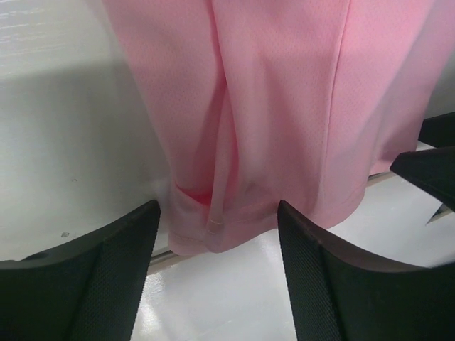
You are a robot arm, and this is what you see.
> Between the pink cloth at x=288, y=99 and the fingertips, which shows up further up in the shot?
The pink cloth at x=288, y=99.
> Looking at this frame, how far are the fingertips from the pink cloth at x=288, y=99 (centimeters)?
About 6.6cm.
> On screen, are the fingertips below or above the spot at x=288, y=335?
Above.
